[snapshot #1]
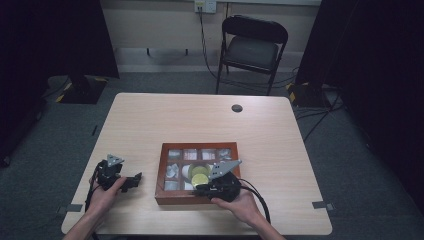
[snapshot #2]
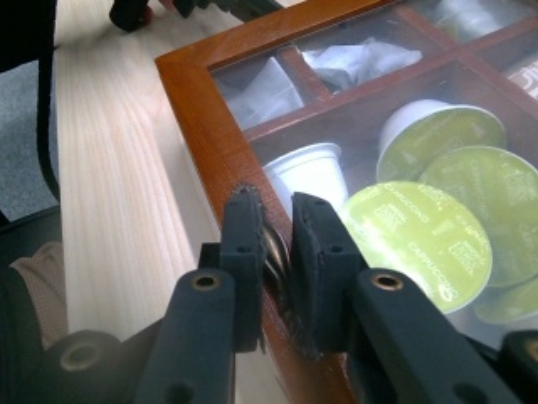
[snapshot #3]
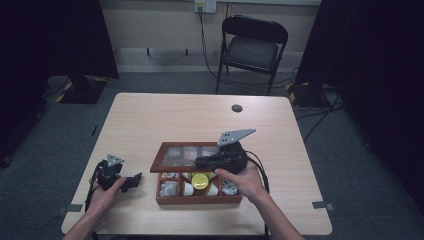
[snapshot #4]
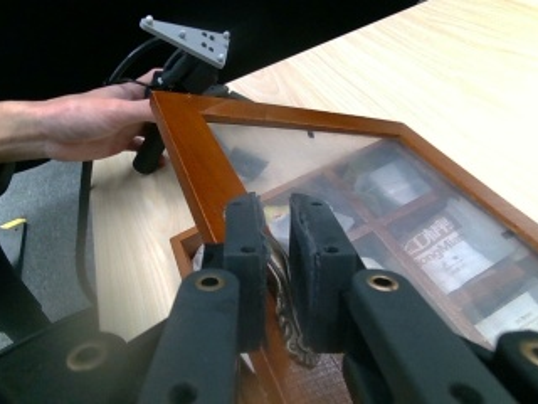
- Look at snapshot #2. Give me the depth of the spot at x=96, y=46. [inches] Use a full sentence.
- The distance from the camera to the spot at x=96, y=46 is 12.2 inches.
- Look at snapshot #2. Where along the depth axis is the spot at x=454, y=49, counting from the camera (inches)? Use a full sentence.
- The depth of the spot at x=454, y=49 is 6.9 inches.
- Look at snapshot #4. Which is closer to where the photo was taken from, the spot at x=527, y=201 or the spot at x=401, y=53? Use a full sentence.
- Between the spot at x=527, y=201 and the spot at x=401, y=53, the one closer to the camera is the spot at x=527, y=201.
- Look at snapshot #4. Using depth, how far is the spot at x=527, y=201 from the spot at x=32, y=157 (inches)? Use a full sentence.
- Going straight from the spot at x=527, y=201 to the spot at x=32, y=157 covers 16.8 inches.
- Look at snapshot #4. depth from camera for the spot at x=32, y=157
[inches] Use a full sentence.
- The estimated depth of the spot at x=32, y=157 from the camera is 13.1 inches.
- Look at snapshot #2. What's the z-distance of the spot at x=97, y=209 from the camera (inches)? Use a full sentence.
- The distance between the lens and the spot at x=97, y=209 is 8.4 inches.
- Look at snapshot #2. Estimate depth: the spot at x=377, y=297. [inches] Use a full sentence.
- The photo places the spot at x=377, y=297 at a depth of 2.7 inches.
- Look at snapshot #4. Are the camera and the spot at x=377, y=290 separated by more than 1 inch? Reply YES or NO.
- YES
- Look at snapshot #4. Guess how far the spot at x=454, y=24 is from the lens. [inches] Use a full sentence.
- From where the picture was taken, the spot at x=454, y=24 is about 19.0 inches away.
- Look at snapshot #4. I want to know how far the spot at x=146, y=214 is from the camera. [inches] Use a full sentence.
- The distance from the camera to the spot at x=146, y=214 is 14.4 inches.
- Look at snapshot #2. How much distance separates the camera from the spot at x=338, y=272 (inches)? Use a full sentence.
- As far as I can tell, the spot at x=338, y=272 is 3.1 inches from the camera.
